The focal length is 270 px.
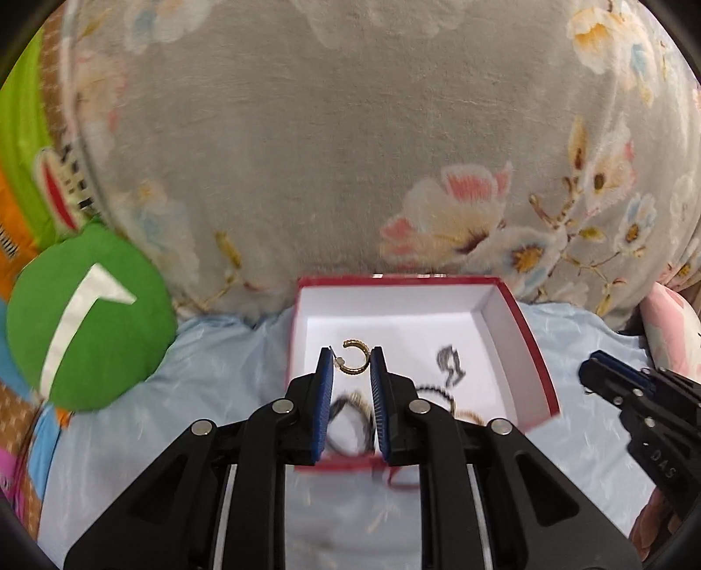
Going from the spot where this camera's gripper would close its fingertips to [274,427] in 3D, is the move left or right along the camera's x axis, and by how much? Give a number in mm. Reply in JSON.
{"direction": "left", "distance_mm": 22}

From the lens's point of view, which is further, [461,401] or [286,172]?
[461,401]

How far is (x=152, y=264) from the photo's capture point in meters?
0.383

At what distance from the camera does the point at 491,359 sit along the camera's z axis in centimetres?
38.7

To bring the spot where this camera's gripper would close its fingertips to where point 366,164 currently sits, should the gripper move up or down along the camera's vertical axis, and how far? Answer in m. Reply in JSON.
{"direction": "up", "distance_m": 0.172}

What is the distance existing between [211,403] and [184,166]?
0.316 meters

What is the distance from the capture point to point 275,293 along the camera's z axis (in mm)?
423

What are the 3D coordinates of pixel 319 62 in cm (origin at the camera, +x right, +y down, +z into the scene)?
(-3.1, -22.2, 20.0)

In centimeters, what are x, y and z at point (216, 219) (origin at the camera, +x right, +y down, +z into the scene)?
(-17.8, -8.8, 32.1)

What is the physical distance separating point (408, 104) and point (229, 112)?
0.193 m

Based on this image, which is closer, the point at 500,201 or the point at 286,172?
the point at 286,172

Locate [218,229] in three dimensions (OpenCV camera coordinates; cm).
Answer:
(-18.1, -7.5, 33.4)

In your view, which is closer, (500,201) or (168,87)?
(168,87)

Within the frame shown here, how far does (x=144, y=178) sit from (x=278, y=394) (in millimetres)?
357

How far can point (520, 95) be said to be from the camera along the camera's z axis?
20.8 cm

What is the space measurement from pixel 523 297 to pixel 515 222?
208 mm

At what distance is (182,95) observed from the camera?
0.204m

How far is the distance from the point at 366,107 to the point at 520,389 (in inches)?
16.57

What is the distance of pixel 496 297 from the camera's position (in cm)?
40.6

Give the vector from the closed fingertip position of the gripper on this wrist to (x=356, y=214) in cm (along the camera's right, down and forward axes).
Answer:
(0.8, -12.4, 20.5)

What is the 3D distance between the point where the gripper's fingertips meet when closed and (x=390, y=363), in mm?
272

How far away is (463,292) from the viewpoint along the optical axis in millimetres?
416

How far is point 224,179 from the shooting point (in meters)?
0.286

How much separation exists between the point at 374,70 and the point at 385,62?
1.4 centimetres

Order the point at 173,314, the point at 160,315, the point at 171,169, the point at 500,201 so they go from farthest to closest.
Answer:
the point at 173,314 > the point at 160,315 > the point at 500,201 > the point at 171,169

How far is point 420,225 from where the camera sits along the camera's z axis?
34.6cm

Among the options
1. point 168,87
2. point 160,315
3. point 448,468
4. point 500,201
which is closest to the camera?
point 448,468
